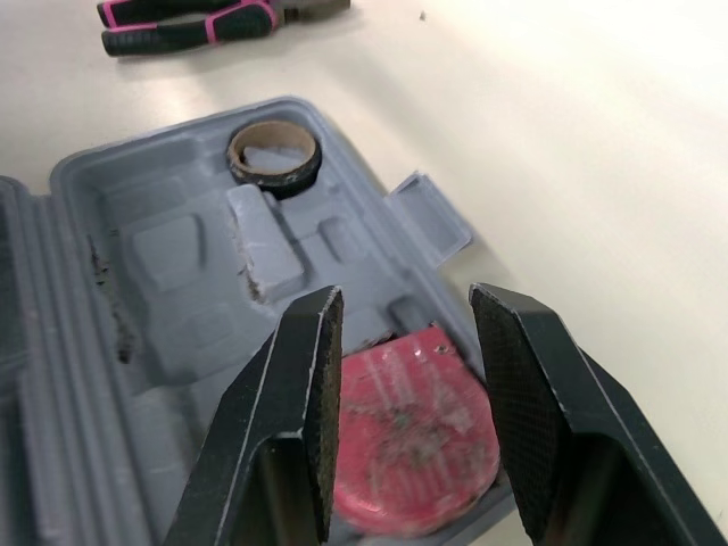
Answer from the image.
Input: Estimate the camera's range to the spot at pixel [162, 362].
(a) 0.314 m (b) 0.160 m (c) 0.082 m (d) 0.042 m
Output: (b)
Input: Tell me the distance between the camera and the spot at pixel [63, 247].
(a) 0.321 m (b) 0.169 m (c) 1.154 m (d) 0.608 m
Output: (b)
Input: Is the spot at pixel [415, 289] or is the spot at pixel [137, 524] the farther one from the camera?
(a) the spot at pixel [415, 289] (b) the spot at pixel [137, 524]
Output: (a)
